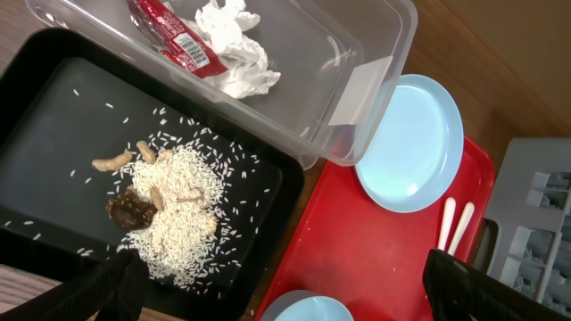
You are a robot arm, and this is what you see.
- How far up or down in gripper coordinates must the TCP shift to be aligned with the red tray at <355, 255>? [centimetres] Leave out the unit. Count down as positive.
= 21.1
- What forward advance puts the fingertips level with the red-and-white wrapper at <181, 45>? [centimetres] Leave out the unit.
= 19.5
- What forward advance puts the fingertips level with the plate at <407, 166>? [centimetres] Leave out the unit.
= 29.7
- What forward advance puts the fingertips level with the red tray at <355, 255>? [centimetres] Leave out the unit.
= 22.1
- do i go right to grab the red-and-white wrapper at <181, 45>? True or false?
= False
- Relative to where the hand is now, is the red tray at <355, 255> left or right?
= right
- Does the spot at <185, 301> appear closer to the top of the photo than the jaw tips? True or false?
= False
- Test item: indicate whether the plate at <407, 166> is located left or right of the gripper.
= right
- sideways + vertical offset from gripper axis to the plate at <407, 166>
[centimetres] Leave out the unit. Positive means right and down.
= [17.3, 11.5]
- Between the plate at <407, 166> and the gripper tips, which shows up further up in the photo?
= The plate at <407, 166>
